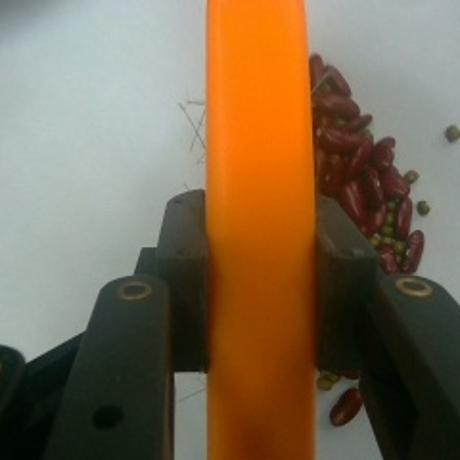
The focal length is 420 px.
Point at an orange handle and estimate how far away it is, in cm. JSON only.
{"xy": [259, 114], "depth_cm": 8.0}
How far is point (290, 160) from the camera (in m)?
0.081
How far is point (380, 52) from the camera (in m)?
0.161
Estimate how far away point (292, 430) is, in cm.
8.0
